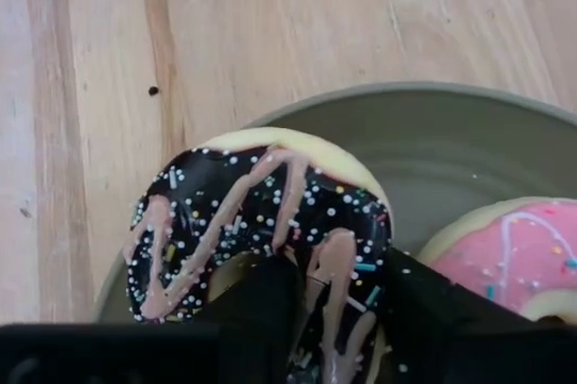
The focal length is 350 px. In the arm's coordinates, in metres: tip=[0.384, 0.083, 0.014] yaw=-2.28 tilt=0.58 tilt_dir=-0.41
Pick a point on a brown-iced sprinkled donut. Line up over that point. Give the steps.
Brown-iced sprinkled donut: at (244, 213)
Spot straight below the gripper: (332, 252)
Offset right in the image: about -0.018 m
Offset up in the image: about 0.009 m
Image right, in the arm's axes = (cos(yaw), sin(yaw)) = (cos(-2.28), sin(-2.28)) = (-0.651, -0.759)
Image up, in the arm's axes = (-sin(yaw), cos(yaw)) = (0.759, -0.651)
Move = offset right * image right + offset up * image up = -0.018 * (-0.651, -0.759) + 0.009 * (0.759, -0.651) = (0.019, 0.008) m
Goal = tip + move = (0.384, 0.083) + (0.019, 0.008) = (0.403, 0.091) m
Length of the move = sqrt(0.019^2 + 0.008^2) = 0.021 m
Already lined up (within 0.02 m)? 0.021 >= 0.02, so no
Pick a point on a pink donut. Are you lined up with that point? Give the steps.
Pink donut: at (520, 256)
Spot straight below the gripper: (332, 252)
Offset right in the image: about 0.043 m
Offset up in the image: about -0.001 m
Image right, in the arm's axes = (cos(yaw), sin(yaw)) = (cos(-2.28), sin(-2.28)) = (-0.651, -0.759)
Image up, in the arm's axes = (-sin(yaw), cos(yaw)) = (0.759, -0.651)
Move = offset right * image right + offset up * image up = 0.043 * (-0.651, -0.759) + (-0.001) * (0.759, -0.651) = (-0.029, -0.032) m
Goal = tip + move = (0.384, 0.083) + (-0.029, -0.032) = (0.355, 0.051) m
Length of the move = sqrt((-0.029)^2 + (-0.032)^2) = 0.043 m
Lined up (within 0.02 m)? 0.043 >= 0.02, so no
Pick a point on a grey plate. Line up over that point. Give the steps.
Grey plate: at (457, 149)
Spot straight below the gripper: (332, 252)
Offset right in the image: about 0.041 m
Offset up in the image: about 0.034 m
Image right, in the arm's axes = (cos(yaw), sin(yaw)) = (cos(-2.28), sin(-2.28)) = (-0.651, -0.759)
Image up, in the arm's axes = (-sin(yaw), cos(yaw)) = (0.759, -0.651)
Move = offset right * image right + offset up * image up = 0.041 * (-0.651, -0.759) + 0.034 * (0.759, -0.651) = (-0.001, -0.053) m
Goal = tip + move = (0.384, 0.083) + (-0.001, -0.053) = (0.383, 0.030) m
Length of the move = sqrt((-0.001)^2 + (-0.053)^2) = 0.053 m
Already lined up (within 0.02 m)? 0.053 >= 0.02, so no
